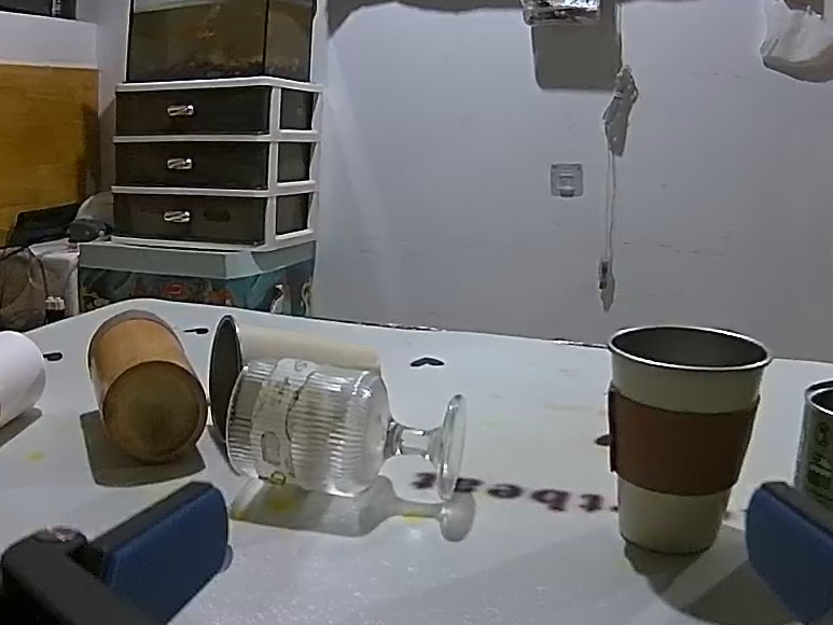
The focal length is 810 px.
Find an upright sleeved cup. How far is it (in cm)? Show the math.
Pixel: (681, 436)
Opposite edges: (608, 437), (749, 442)
Apparent span = √((749 − 608)² + (442 − 437)²) = 141 px
True span ≈ 7.0 cm
Distance from the camera = focal length × true span / apparent span = 810 × 7.0 / 141 = 40.2 cm
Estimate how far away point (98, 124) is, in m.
1.57
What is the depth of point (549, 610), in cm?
33.7
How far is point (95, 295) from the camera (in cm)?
127.9
